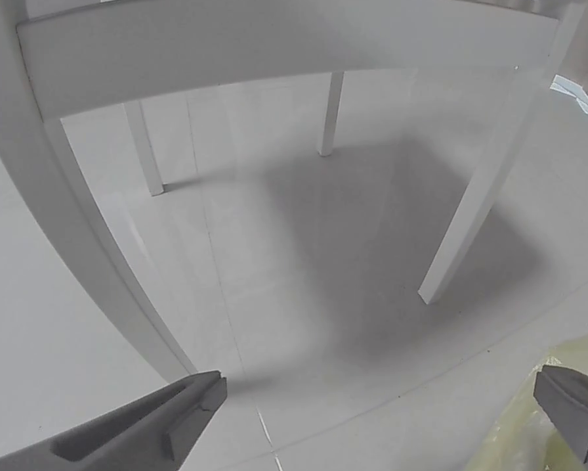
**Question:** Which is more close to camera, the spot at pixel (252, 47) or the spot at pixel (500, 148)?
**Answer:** spot at pixel (252, 47)

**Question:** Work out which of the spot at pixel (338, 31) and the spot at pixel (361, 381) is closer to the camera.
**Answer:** spot at pixel (338, 31)

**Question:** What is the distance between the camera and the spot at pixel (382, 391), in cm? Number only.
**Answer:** 38.6

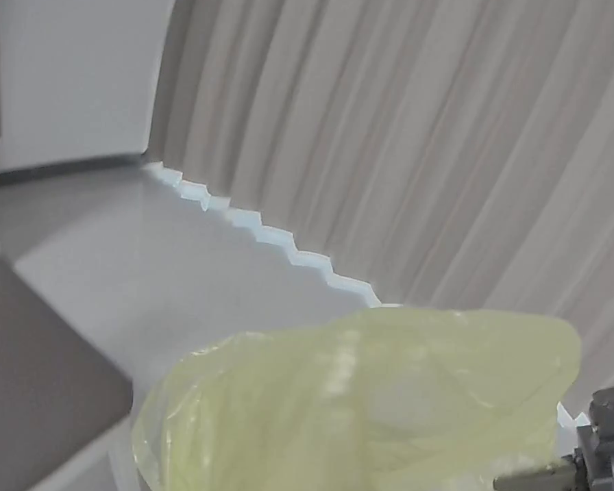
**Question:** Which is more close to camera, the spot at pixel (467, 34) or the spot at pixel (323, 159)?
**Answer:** spot at pixel (467, 34)

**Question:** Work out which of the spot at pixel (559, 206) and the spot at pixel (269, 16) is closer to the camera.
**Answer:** spot at pixel (559, 206)

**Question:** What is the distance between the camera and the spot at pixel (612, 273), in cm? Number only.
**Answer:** 97.2

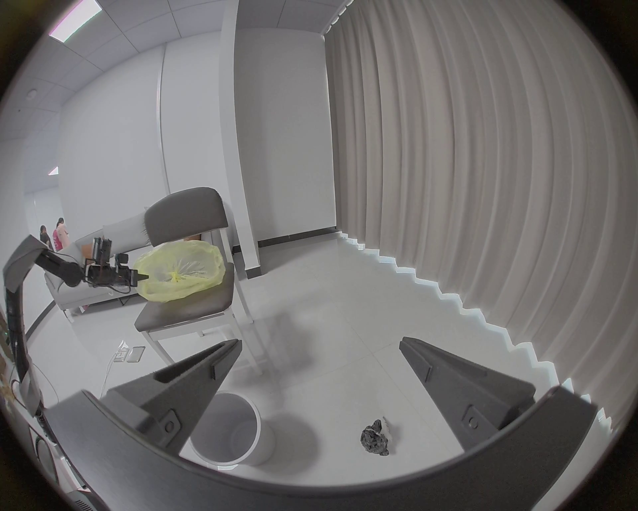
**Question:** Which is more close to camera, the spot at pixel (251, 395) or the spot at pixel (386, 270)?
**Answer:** spot at pixel (251, 395)

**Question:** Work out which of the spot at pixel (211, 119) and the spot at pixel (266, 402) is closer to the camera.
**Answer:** spot at pixel (266, 402)

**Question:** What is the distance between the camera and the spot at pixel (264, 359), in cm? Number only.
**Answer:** 75.5

